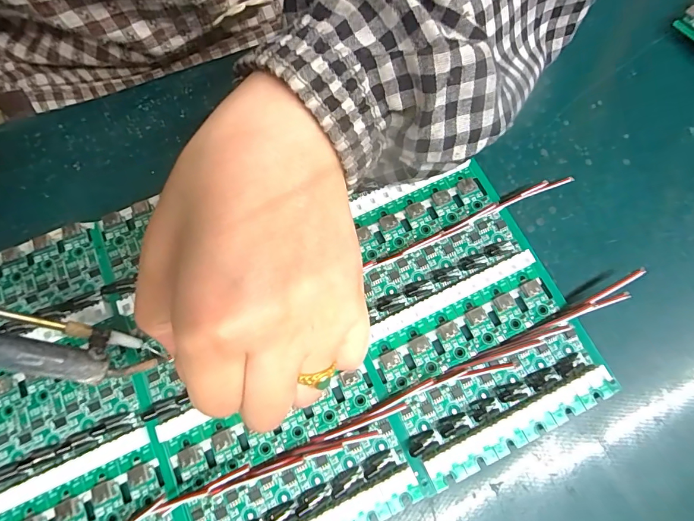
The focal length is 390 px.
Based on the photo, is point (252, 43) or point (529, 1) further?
point (252, 43)

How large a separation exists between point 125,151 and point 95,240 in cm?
5.5

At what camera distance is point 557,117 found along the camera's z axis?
0.23 meters

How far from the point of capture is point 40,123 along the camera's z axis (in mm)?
225

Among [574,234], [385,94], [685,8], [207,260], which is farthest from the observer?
[685,8]

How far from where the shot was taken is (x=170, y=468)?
17.5 cm

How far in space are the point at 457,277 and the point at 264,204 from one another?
0.11 metres

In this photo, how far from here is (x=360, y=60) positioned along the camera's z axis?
143mm

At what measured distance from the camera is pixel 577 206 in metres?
0.21

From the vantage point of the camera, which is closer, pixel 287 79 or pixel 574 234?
pixel 287 79

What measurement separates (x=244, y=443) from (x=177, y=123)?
0.18 meters

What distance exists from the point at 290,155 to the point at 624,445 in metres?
0.20

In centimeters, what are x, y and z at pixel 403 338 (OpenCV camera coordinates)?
(2.8, 3.9, 19.2)

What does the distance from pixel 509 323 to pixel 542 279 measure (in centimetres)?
3.0

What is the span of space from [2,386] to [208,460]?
4.12 inches

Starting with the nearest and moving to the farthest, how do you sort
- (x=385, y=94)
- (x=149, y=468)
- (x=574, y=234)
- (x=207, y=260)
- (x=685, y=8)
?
1. (x=207, y=260)
2. (x=385, y=94)
3. (x=149, y=468)
4. (x=574, y=234)
5. (x=685, y=8)

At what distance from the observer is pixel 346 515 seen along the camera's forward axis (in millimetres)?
166

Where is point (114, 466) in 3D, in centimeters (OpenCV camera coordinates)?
(-10.5, 9.3, 17.4)

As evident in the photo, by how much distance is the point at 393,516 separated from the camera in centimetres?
17.0

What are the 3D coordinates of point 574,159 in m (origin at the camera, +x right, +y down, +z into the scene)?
(0.131, -0.058, 0.221)

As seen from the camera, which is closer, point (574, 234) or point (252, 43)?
point (574, 234)

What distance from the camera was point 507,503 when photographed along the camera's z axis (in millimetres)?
173

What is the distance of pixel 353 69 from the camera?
143mm
